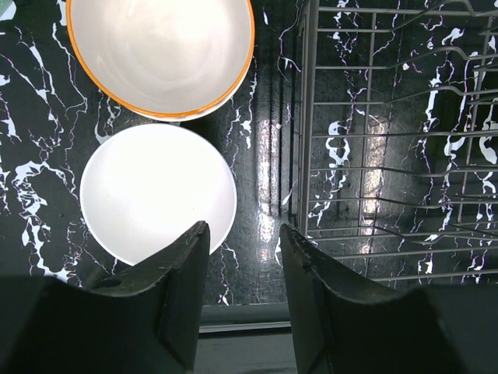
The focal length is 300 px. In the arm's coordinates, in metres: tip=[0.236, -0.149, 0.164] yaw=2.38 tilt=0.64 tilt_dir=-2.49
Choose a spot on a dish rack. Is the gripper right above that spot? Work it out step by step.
Dish rack: at (394, 199)
Spot straight below the gripper: (233, 187)
Offset right in the image ~ 0.178 m
Offset up in the image ~ -0.029 m
Image right, in the arm's axes = (cos(yaw), sin(yaw)) = (cos(2.38), sin(2.38)) = (-0.724, 0.690)
Image up, in the arm's axes = (-sin(yaw), cos(yaw)) = (-0.690, -0.724)
Move = offset right * image right + offset up * image up = 0.178 * (-0.724, 0.690) + (-0.029) * (-0.690, -0.724) = (-0.109, 0.144) m
New position = tip + move = (0.236, -0.149) + (-0.109, 0.144) = (0.127, -0.005) m
Length of the move = sqrt((-0.109)**2 + 0.144**2) = 0.181 m
Lined up (within 0.02 m)? 0.181 >= 0.02, so no
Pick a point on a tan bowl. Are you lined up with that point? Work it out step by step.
Tan bowl: at (172, 58)
Spot straight below the gripper: (233, 187)
Offset right in the image ~ -0.049 m
Offset up in the image ~ 0.100 m
Image right, in the arm's axes = (cos(yaw), sin(yaw)) = (cos(2.38), sin(2.38)) = (-0.724, 0.690)
Image up, in the arm's axes = (-sin(yaw), cos(yaw)) = (-0.690, -0.724)
Move = offset right * image right + offset up * image up = -0.049 * (-0.724, 0.690) + 0.100 * (-0.690, -0.724) = (-0.034, -0.106) m
New position = tip + move = (0.236, -0.149) + (-0.034, -0.106) = (0.202, -0.255) m
Length of the move = sqrt((-0.034)**2 + (-0.106)**2) = 0.111 m
Lined up (within 0.02 m)? 0.111 >= 0.02, so no
